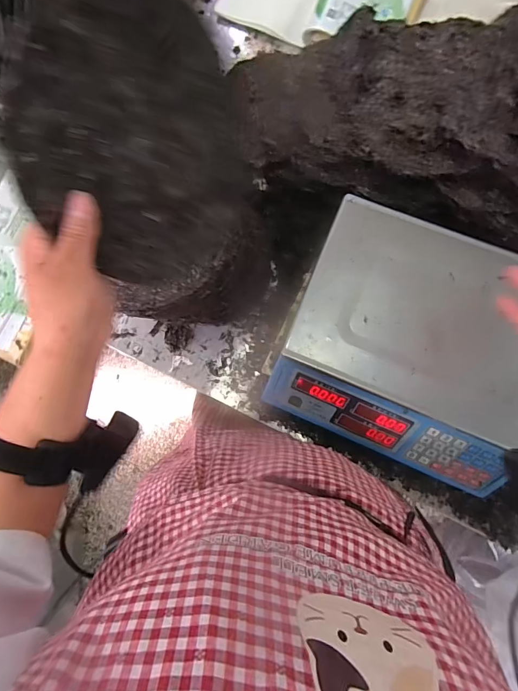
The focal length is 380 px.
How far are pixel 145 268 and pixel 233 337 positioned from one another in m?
0.374

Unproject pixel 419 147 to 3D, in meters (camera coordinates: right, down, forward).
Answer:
(0.189, -0.235, 0.449)

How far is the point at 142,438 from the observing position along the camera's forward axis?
4.343ft

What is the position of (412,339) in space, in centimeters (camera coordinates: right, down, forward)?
(19.1, -0.8, 48.0)

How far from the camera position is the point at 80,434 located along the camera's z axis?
0.298 metres

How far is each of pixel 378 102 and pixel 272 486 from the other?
0.463m

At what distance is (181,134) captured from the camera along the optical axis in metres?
0.279

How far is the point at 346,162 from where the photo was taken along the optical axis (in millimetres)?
526

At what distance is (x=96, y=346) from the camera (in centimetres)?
28.2

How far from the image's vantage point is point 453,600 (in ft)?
0.861

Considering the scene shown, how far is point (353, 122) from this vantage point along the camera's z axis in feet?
1.552

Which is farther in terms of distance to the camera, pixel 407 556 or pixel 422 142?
pixel 422 142

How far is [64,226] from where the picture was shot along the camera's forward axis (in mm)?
248

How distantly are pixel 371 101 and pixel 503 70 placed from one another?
0.455 feet

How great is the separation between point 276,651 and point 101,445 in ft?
0.706

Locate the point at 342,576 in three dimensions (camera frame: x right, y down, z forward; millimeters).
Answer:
(48, 135, 227)

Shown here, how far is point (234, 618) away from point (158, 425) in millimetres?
1235

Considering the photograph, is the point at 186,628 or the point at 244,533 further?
the point at 244,533

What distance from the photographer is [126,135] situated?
0.826 feet

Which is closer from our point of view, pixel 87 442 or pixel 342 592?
pixel 342 592

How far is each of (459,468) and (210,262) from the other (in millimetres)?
429

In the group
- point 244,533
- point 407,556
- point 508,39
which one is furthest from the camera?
point 508,39

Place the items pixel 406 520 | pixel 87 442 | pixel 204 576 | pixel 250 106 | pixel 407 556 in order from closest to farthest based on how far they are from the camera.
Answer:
pixel 204 576
pixel 407 556
pixel 87 442
pixel 406 520
pixel 250 106
